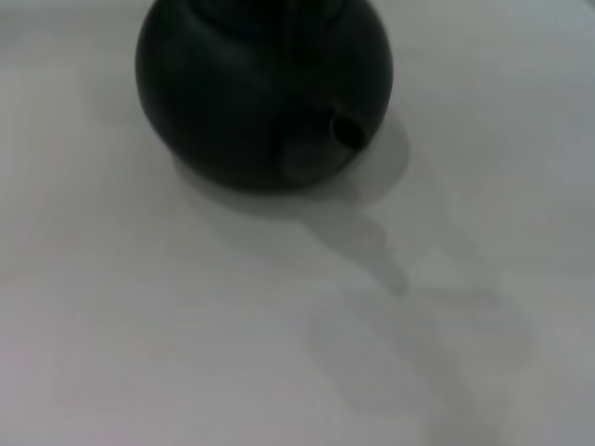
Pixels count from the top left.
what depth is the surface at [124, 225] at
Report lengths in centimeters. Answer in JSON.
Answer:
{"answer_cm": 29.5}
How much more remote from the camera is the surface at [419, 158] than the surface at [422, 406] (centimeters)? Answer in JSON.
Answer:
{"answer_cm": 9.8}
depth check: the surface at [371, 269] beyond the surface at [453, 116]? Answer in JSON.
Answer:
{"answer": false}
Tell me if the surface at [327, 167] is nearer to the camera than 10 centimeters. Answer in JSON.
Answer:
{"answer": false}
How far away from the viewer does the surface at [97, 282] sit (centimeters)? Answer in JSON.
Answer:
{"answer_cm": 27.3}
How distant is the surface at [419, 158] from the surface at [422, 406] (centimeters)? Answer in JSON.
Answer:
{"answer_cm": 15.1}
How far is the surface at [371, 269] to the surface at [327, 167] (centimeters)? Answer in JSON.
Answer:
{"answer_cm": 6.0}
